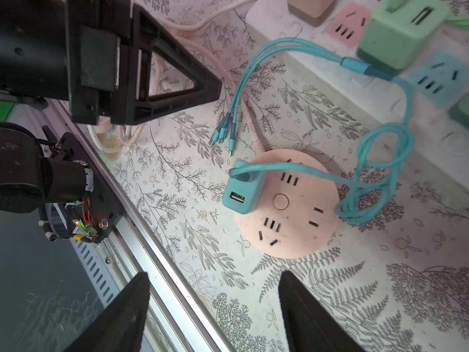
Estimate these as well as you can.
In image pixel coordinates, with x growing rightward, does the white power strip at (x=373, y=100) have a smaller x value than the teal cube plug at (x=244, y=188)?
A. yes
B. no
B.
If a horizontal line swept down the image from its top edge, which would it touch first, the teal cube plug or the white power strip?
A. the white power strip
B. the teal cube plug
A.
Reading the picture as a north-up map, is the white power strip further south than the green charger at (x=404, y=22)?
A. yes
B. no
A.
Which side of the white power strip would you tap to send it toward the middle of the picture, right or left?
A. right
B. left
A.
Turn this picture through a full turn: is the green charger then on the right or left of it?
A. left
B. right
B.
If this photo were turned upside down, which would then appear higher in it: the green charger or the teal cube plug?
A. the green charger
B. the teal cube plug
B.
